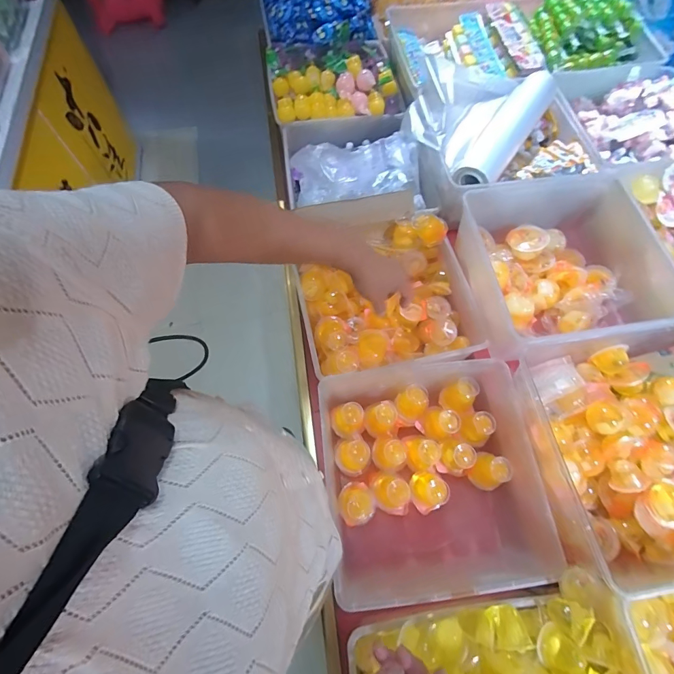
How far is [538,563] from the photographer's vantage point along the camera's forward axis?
21.62 inches

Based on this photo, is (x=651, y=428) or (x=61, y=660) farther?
(x=651, y=428)

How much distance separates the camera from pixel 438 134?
0.71 metres

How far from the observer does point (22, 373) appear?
183 mm

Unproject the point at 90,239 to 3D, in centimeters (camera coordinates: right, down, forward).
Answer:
(-15.8, -6.3, 24.4)

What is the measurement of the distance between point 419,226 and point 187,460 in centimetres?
57.9

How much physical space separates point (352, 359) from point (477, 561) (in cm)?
36.7

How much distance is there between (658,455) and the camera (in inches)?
20.42

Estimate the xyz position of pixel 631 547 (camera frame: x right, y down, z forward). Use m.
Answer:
(0.395, 0.281, 0.508)

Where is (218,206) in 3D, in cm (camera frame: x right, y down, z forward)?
(-11.9, -13.2, 38.3)

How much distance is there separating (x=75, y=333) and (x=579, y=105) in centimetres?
111.3

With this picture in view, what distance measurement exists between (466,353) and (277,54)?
836mm

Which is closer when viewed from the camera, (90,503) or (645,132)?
(90,503)

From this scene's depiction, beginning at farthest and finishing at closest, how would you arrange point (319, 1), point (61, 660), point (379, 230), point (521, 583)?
point (319, 1) → point (379, 230) → point (521, 583) → point (61, 660)

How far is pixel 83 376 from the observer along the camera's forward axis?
21.2 cm

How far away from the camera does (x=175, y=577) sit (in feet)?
0.73

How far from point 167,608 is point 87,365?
14.4cm

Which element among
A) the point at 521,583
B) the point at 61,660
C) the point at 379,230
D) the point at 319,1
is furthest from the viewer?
the point at 319,1

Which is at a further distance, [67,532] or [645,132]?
[645,132]

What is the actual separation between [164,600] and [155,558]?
0.02 m

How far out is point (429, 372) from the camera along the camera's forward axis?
611 millimetres

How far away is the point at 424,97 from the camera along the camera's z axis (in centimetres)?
78.0

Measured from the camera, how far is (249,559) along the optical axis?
0.830 ft
